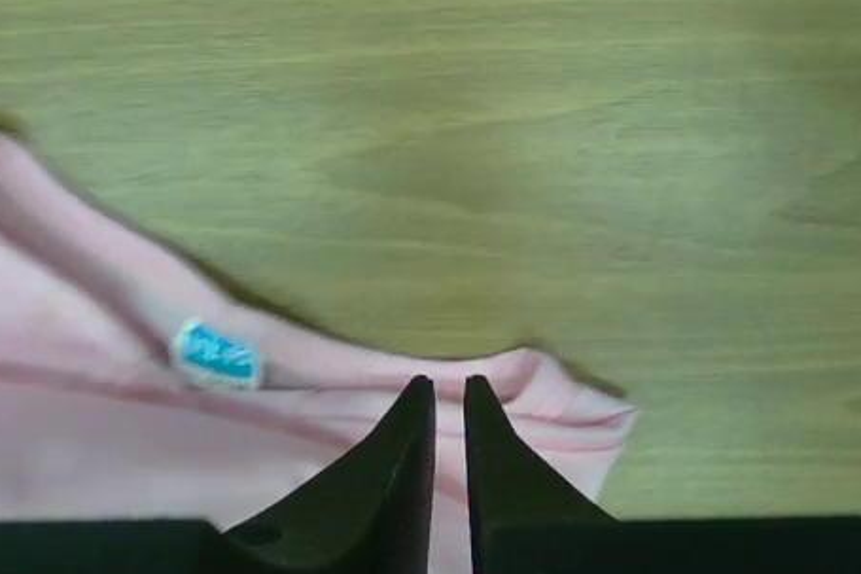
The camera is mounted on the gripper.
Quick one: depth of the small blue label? 8.3 inches
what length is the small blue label 1.1 inches
